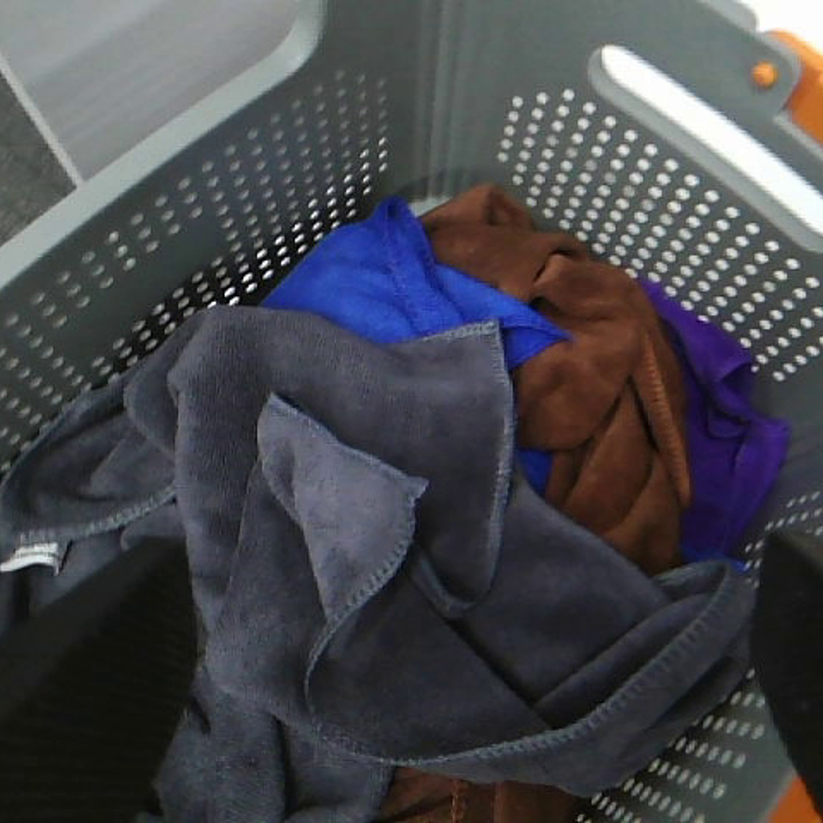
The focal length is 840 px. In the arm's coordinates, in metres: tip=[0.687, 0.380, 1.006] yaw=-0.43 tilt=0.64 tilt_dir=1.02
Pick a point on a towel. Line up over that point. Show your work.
Towel: pixel (393, 566)
Going straight down, the gripper lands at: (412, 606)
Gap right in the picture ≈ -0.009 m
Gap up in the picture ≈ 0.011 m
Picture right, in the arm's axes = (cos(yaw), sin(yaw)) = (cos(-0.43), sin(-0.43)) = (0.909, -0.417)
Picture up, in the arm's axes = (-sin(yaw), cos(yaw)) = (0.417, 0.909)
Move = gap right × picture right + gap up × picture up = -0.009 × (0.909, -0.417) + 0.011 × (0.417, 0.909) = (-0.004, 0.014) m
Goal = tip + move = (0.687, 0.380) + (-0.004, 0.014) = (0.683, 0.394) m
Length of the move = √((-0.004)² + 0.014²) = 0.015 m
Lined up before the move (within 0.02 m)? 0.015 < 0.02, so yes
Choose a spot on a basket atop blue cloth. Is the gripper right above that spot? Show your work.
Basket atop blue cloth: pixel (374, 283)
Going straight down, the gripper lands at: (412, 606)
Gap right in the picture ≈ -0.019 m
Gap up in the picture ≈ 0.131 m
Picture right, in the arm's axes = (cos(yaw), sin(yaw)) = (cos(-0.43), sin(-0.43)) = (0.909, -0.417)
Picture up, in the arm's axes = (-sin(yaw), cos(yaw)) = (0.417, 0.909)
Move = gap right × picture right + gap up × picture up = -0.019 × (0.909, -0.417) + 0.131 × (0.417, 0.909) = (0.037, 0.127) m
Goal = tip + move = (0.687, 0.380) + (0.037, 0.127) = (0.724, 0.507) m
Length of the move = √(0.037² + 0.127²) = 0.132 m
Lined up (within 0.02 m)? 0.132 ≥ 0.02, so no
